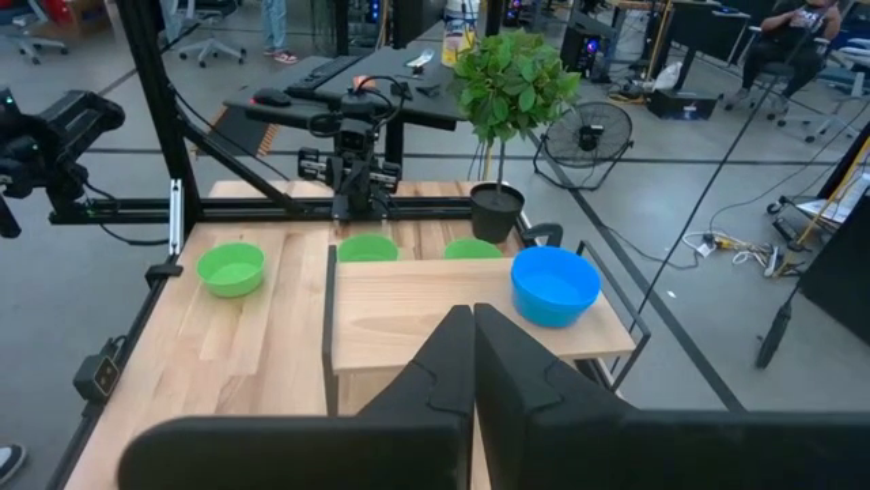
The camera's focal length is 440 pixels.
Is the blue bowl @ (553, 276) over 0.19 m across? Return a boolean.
False

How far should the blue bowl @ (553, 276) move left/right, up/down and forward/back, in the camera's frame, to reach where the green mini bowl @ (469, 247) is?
Left by 0.101 m, up by 0.045 m, forward by 0.263 m.

